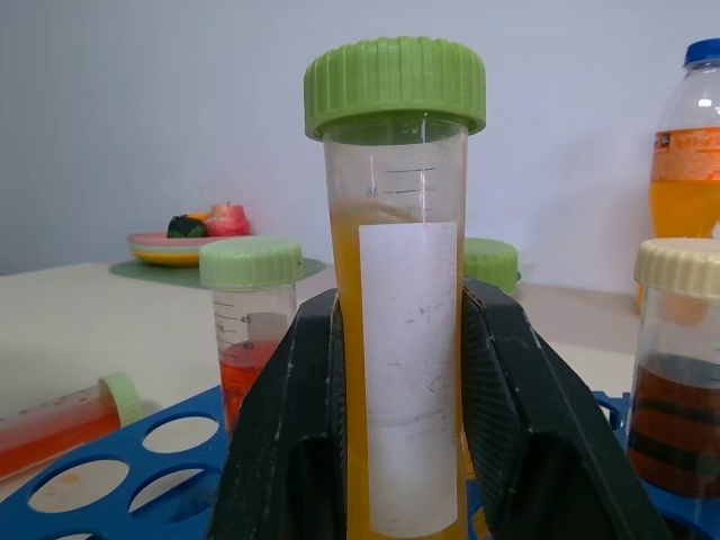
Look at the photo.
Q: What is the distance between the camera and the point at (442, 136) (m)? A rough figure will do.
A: 0.08 metres from the camera.
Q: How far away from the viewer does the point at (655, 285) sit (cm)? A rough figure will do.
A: Somewhere near 13 centimetres.
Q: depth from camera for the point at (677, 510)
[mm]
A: 131 millimetres from the camera.
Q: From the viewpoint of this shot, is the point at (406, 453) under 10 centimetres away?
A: yes
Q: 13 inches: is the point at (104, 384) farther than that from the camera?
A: no
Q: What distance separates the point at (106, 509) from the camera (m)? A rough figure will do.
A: Around 0.13 metres.
